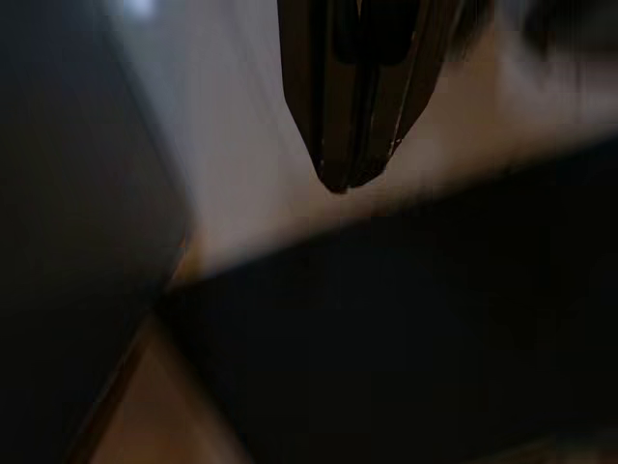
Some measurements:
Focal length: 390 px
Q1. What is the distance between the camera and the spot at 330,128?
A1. That's 0.080 metres.

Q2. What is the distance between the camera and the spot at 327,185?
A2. That's 0.102 metres.

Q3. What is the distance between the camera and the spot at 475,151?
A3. That's 0.812 metres.

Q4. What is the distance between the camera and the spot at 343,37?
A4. That's 0.067 metres.

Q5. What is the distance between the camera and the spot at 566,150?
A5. That's 0.840 metres.

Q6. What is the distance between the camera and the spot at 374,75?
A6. That's 0.071 metres.

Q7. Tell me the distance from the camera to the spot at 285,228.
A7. 0.866 metres from the camera.

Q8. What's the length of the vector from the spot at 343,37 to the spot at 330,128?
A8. Looks like 0.018 metres.

